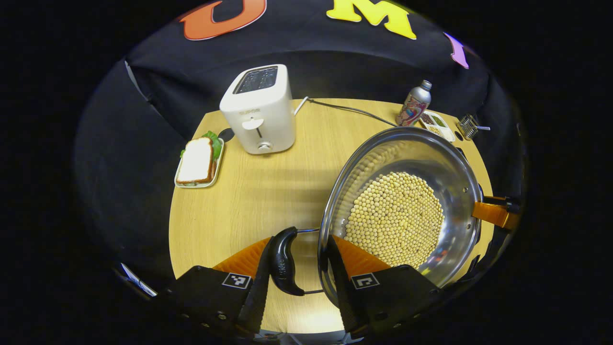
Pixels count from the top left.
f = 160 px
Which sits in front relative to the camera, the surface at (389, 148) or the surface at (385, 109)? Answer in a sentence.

Of the surface at (389, 148) and the surface at (385, 109), the camera is closer to the surface at (389, 148).

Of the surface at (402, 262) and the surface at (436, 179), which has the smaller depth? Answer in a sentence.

In this photo, of the surface at (402, 262) and the surface at (436, 179), the one closer to the camera is the surface at (402, 262).

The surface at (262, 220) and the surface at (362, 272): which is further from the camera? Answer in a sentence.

Given the surface at (262, 220) and the surface at (362, 272), the farther one from the lens is the surface at (262, 220).

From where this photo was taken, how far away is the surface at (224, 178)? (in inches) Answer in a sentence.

The camera's distance to the surface at (224, 178) comes out to 9.7 inches.

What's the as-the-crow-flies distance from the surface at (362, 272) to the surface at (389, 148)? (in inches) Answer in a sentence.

The Euclidean distance from the surface at (362, 272) to the surface at (389, 148) measures 6.4 inches.

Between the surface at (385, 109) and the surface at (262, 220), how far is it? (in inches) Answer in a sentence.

Measured in 3D, the distance from the surface at (262, 220) to the surface at (385, 109) is 13.9 inches.

